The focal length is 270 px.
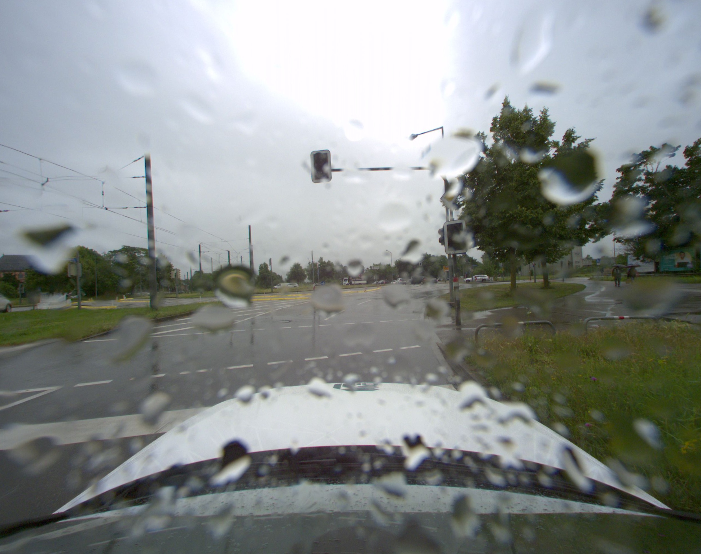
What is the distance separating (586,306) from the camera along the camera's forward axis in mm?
10496

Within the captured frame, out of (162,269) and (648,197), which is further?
(162,269)

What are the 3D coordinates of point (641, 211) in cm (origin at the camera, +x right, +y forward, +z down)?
(3703, 3476, -828)

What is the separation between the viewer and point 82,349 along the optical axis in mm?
7767

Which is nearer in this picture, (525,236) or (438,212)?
(438,212)

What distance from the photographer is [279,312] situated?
1324cm

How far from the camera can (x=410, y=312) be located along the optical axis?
12.0 meters

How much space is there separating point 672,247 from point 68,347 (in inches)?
2030

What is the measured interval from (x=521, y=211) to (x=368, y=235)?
32.6m

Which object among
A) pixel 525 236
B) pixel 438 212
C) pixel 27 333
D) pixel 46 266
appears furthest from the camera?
pixel 46 266

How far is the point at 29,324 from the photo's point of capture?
1265 centimetres

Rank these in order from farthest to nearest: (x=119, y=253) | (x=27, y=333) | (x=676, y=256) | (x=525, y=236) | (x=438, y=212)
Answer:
(x=119, y=253) > (x=676, y=256) > (x=525, y=236) > (x=27, y=333) > (x=438, y=212)

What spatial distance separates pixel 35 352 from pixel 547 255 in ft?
109

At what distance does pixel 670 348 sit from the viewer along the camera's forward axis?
403 centimetres

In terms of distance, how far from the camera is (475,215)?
15126mm

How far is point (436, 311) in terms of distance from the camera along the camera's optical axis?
1126 cm

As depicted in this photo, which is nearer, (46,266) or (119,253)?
(46,266)

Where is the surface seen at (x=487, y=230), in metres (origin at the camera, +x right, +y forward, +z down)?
(8.31, 16.61, -2.78)

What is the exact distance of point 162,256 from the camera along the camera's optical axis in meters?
74.1

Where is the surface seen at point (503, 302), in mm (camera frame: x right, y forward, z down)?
(7537, 13486, 1257)

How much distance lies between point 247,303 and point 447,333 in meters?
14.9

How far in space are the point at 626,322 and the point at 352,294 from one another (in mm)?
20750

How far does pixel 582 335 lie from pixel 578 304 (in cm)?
845
